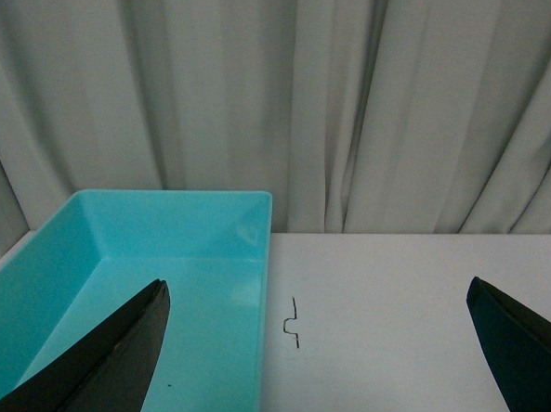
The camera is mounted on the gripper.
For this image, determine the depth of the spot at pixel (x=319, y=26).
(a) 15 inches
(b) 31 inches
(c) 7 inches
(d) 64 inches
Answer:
a
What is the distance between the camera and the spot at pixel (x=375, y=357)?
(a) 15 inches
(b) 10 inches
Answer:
a
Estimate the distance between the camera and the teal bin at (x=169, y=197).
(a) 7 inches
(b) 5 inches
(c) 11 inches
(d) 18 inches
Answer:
d
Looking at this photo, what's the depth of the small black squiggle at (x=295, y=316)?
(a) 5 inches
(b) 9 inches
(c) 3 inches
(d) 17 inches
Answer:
d
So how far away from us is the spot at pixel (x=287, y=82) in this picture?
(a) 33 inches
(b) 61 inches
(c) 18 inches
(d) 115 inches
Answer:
c
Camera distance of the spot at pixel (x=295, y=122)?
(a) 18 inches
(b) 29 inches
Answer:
a
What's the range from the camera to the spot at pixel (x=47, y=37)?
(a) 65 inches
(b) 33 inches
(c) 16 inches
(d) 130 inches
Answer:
c
